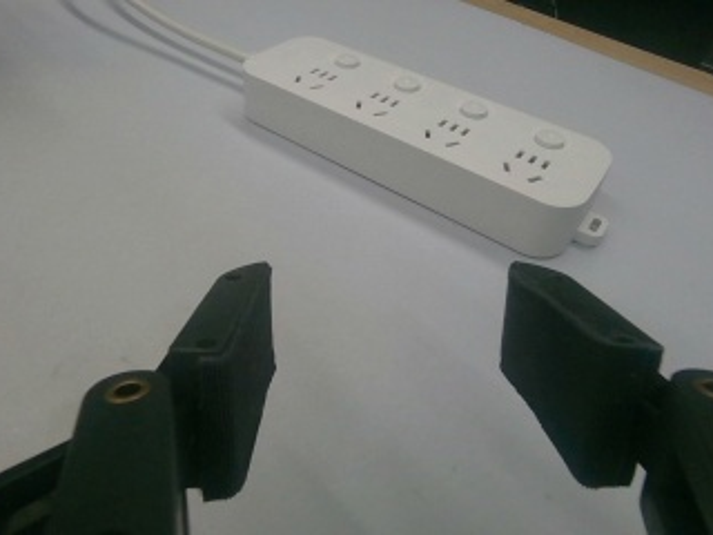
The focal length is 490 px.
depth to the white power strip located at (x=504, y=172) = 216 mm.
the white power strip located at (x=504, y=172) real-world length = 188 mm.
